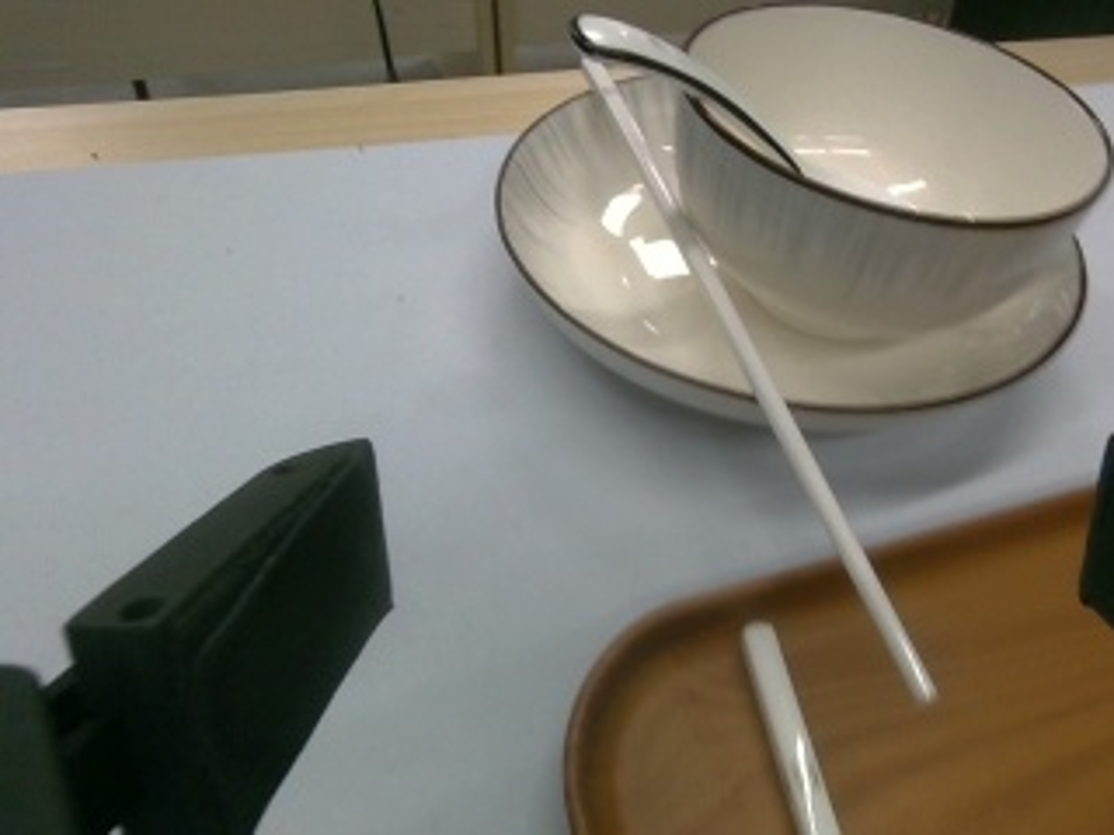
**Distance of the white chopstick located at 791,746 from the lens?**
0.147 metres

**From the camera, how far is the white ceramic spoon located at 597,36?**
0.166 metres

